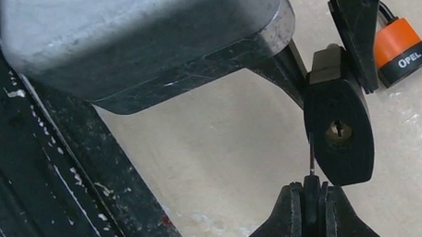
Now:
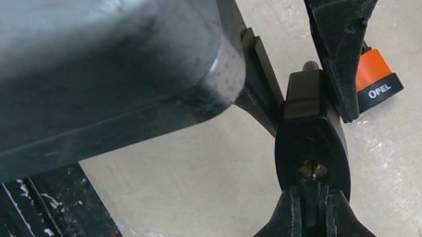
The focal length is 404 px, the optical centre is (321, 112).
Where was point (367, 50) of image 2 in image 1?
[394, 20]
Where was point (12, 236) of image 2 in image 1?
[71, 222]
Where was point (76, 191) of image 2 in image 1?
[124, 179]
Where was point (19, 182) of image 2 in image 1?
[73, 172]
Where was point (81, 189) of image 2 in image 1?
[129, 177]
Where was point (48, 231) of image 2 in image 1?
[102, 216]
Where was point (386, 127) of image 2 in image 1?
[420, 97]
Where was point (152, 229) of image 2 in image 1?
[196, 210]
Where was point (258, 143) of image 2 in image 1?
[291, 122]
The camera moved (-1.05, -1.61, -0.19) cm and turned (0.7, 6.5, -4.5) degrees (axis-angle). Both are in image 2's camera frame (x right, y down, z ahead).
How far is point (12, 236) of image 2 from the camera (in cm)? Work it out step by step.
Same point in image 1: (71, 222)
Lens distortion: too large to triangulate
Depth by eye: about 26.3 cm
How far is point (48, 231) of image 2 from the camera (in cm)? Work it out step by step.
Same point in image 1: (102, 216)
Lens distortion: small
With the camera's turn undone = (102, 216) rotated by (-0.7, -6.5, 4.5) degrees = (29, 208)
Parallax in y = 208 - 231 = -23 px
Pixels from centre = 208 - 112 = 96 px
Depth = (focal length * move down - pixels from centre * move ahead) / parallax = (404 * (-1.61) - 96 * (-0.19)) / (-23) = (-650.44 - (-18.24)) / (-23) = -632.2 / (-23) = 27.5 cm
